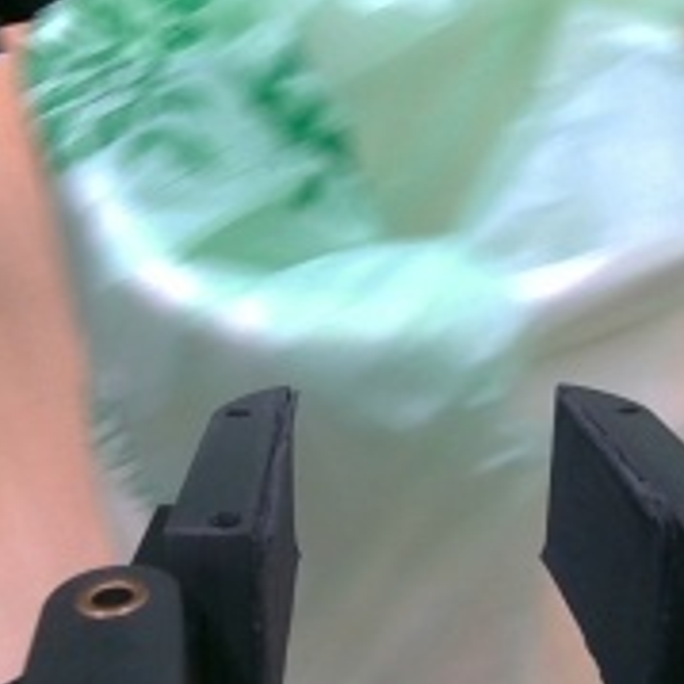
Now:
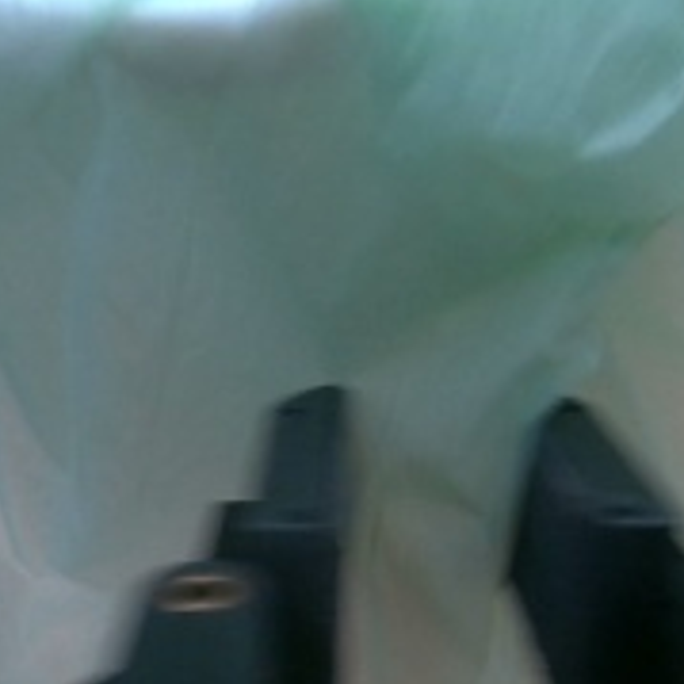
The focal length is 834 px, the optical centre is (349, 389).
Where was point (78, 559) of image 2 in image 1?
hidden
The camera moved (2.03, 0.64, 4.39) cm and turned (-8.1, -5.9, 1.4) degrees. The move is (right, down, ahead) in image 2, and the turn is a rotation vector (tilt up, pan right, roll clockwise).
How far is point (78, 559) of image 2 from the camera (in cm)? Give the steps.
Same point in image 1: hidden, so can't triangulate
Depth by eye: about 13.0 cm
